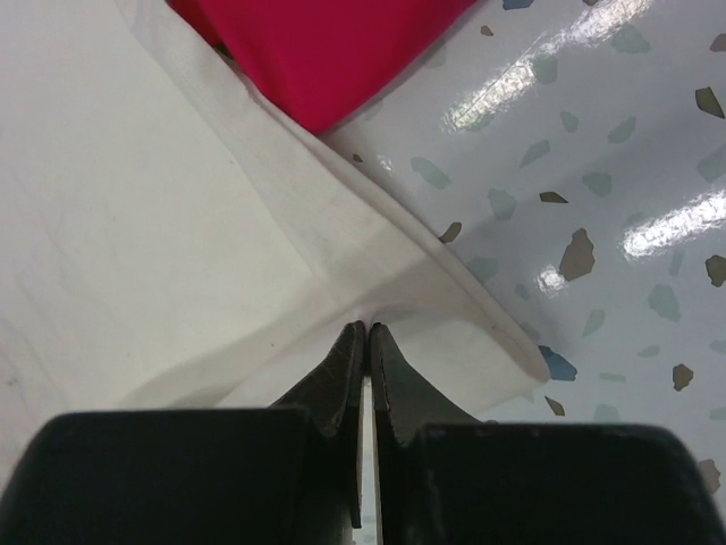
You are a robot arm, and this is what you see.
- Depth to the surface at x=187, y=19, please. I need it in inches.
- 7.5 in
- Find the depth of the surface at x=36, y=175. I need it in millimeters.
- 289 mm
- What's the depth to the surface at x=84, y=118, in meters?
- 0.255 m
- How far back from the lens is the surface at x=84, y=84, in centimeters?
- 24.5 cm
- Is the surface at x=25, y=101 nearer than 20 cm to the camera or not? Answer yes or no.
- no
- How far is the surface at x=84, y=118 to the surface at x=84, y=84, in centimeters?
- 1.9 cm
